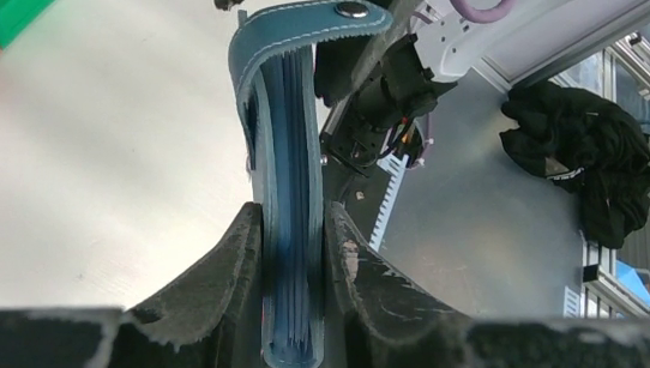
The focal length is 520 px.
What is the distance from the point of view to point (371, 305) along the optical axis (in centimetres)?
8.0

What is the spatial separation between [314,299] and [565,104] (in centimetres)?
88.2

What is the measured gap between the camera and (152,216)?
1.666ft

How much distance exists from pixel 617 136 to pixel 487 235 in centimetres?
33.3

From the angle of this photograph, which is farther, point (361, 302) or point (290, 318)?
point (290, 318)

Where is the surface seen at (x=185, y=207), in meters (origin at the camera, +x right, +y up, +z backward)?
(-0.144, -0.024, -0.530)

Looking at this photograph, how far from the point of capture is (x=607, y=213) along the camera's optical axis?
0.915m

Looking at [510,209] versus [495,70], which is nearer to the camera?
[510,209]

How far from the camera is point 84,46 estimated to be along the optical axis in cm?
52.3

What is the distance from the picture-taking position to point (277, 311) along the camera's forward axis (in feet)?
0.428

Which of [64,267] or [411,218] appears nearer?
[64,267]

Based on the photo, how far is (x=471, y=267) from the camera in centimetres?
73.7

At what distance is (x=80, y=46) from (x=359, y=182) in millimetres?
364

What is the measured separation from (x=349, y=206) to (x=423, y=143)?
0.183m

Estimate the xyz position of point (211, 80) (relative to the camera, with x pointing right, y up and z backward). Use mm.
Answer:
(-134, 122, -599)

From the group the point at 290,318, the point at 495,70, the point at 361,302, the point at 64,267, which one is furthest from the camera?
the point at 495,70

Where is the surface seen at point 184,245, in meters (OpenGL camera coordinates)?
(-0.141, -0.061, -0.517)

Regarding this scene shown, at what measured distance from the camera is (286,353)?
13.3 centimetres

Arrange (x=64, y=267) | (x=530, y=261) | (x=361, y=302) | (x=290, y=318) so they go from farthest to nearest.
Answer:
(x=530, y=261)
(x=64, y=267)
(x=290, y=318)
(x=361, y=302)

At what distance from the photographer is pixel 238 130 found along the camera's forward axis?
598mm

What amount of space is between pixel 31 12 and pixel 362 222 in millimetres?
429

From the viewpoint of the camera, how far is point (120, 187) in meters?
0.498

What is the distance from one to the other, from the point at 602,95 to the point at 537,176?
1.330ft
